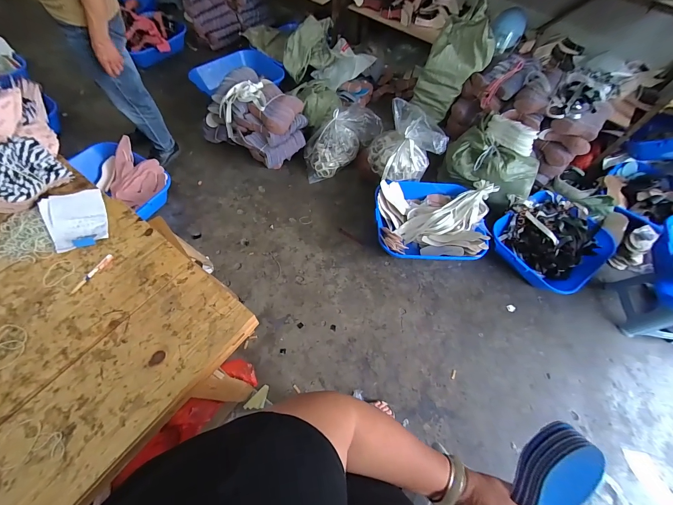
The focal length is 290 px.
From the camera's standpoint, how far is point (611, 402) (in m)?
1.349

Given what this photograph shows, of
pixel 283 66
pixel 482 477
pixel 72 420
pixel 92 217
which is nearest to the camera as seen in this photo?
pixel 482 477

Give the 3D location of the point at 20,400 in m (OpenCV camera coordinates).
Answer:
(-0.696, 0.327, 0.631)

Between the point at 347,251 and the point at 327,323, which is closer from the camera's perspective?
the point at 327,323

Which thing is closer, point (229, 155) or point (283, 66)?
point (229, 155)

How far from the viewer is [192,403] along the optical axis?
3.764 ft

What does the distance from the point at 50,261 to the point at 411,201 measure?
162.1 cm

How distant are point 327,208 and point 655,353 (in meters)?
1.912

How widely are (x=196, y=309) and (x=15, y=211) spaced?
632mm

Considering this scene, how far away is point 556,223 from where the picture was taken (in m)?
1.455

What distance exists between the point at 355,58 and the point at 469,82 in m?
0.970

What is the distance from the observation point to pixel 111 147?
1.772m

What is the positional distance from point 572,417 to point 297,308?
1.400 meters

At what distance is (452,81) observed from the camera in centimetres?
164.9

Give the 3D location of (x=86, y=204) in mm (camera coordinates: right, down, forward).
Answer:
(-754, -145, 863)

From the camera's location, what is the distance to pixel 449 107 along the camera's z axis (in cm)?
174.3

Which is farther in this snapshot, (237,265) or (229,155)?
(229,155)

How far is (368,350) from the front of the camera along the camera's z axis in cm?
141.5

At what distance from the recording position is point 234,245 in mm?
1648

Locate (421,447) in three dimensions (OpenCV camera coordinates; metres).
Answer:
(0.116, 0.267, 0.392)

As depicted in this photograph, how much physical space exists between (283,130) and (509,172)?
1.286 metres

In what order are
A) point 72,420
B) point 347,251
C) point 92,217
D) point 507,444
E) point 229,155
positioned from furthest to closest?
point 229,155, point 347,251, point 507,444, point 92,217, point 72,420

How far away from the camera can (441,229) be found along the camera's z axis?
157.1 cm
